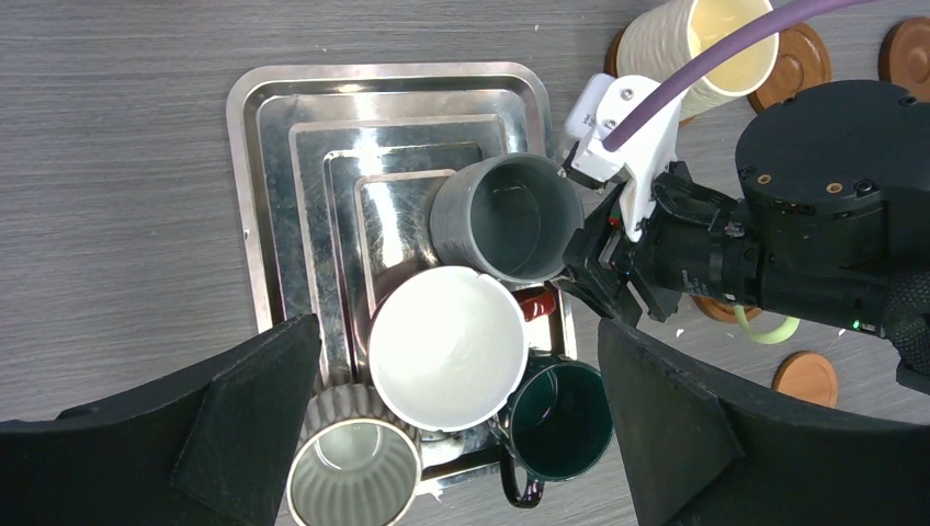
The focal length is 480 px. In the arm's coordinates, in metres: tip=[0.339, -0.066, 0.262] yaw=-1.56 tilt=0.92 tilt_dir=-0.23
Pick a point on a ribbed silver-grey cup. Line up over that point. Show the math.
Ribbed silver-grey cup: pixel (508, 213)
Spot straight below the gripper: (386, 297)
Offset right in the picture ≈ 0.105 m
Offset up in the picture ≈ 0.064 m
Picture right, in the arm's axes = (cos(yaw), sin(yaw)) = (cos(-1.56), sin(-1.56)) = (0.011, -1.000)
Picture up, in the arm's axes = (-sin(yaw), cos(yaw)) = (1.000, 0.011)
Move = offset right * picture right + offset up * picture up = 0.105 * (0.011, -1.000) + 0.064 * (1.000, 0.011) = (0.065, -0.104) m
Goal = tip + move = (0.339, -0.066) + (0.065, -0.104) = (0.404, -0.170) m
Length of the move = sqrt(0.065^2 + (-0.104)^2) = 0.123 m
Lined up already (within 0.02 m)? 0.123 >= 0.02, so no
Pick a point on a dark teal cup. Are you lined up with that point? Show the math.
Dark teal cup: pixel (553, 424)
Spot straight below the gripper: (386, 297)
Offset right in the picture ≈ 0.152 m
Offset up in the picture ≈ -0.117 m
Picture right, in the arm's axes = (cos(yaw), sin(yaw)) = (cos(-1.56), sin(-1.56)) = (0.011, -1.000)
Picture up, in the arm's axes = (-sin(yaw), cos(yaw)) = (1.000, 0.011)
Move = offset right * picture right + offset up * picture up = 0.152 * (0.011, -1.000) + (-0.117) * (1.000, 0.011) = (-0.115, -0.153) m
Goal = tip + move = (0.339, -0.066) + (-0.115, -0.153) = (0.224, -0.219) m
Length of the move = sqrt((-0.115)^2 + (-0.153)^2) = 0.191 m
Lined up (within 0.02 m)? 0.191 >= 0.02, so no
